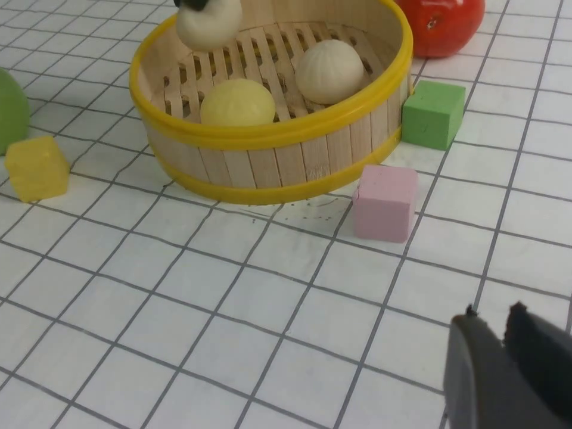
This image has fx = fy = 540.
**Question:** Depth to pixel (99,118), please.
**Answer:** approximately 19.8 inches

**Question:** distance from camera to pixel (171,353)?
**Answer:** approximately 12.5 inches

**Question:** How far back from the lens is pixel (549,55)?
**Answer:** approximately 18.5 inches

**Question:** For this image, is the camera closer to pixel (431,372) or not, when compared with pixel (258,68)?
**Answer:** yes

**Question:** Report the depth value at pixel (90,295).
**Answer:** approximately 14.1 inches

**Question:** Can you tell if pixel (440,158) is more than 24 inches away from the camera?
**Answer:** no

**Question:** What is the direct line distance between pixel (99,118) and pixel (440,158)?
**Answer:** approximately 12.2 inches

